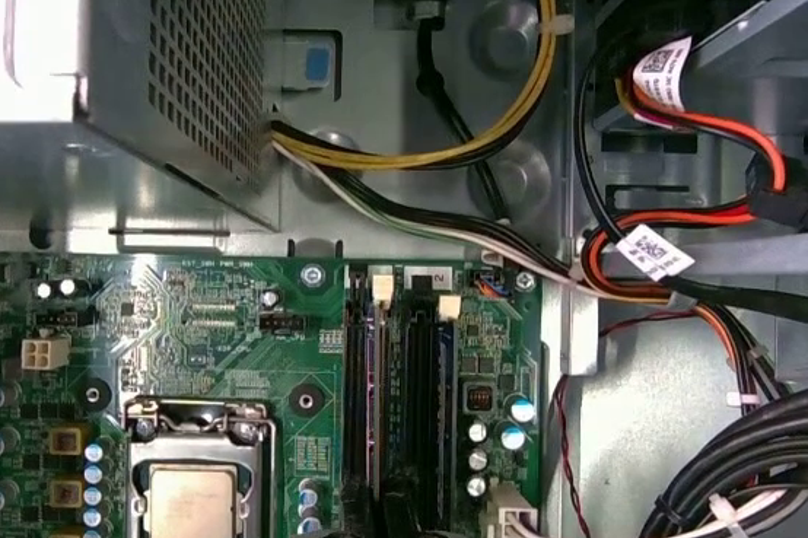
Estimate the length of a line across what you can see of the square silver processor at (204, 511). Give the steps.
Actual span ≈ 3.0 cm
Edges: (148, 511), (237, 511)
Span in pixels = 237 - 148 = 89 px
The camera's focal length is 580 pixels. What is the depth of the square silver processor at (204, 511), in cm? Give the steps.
Depth = focal length · actual span / span in pixels = 580 · 3.0 / 89 = 19.6 cm
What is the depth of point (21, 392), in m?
0.202
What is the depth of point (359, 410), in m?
0.195
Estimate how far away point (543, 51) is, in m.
0.153
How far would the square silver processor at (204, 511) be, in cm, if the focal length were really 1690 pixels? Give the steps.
Depth = focal length · actual span / span in pixels = 1690 · 3.0 / 89 = 57.0 cm
